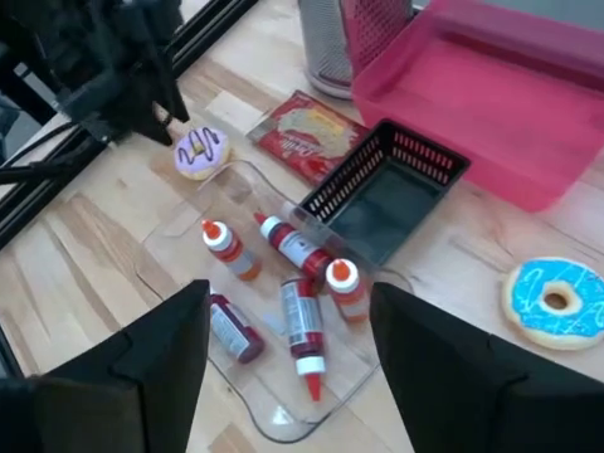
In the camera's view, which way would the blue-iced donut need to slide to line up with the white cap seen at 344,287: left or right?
left
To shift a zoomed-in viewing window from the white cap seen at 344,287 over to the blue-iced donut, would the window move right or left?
right
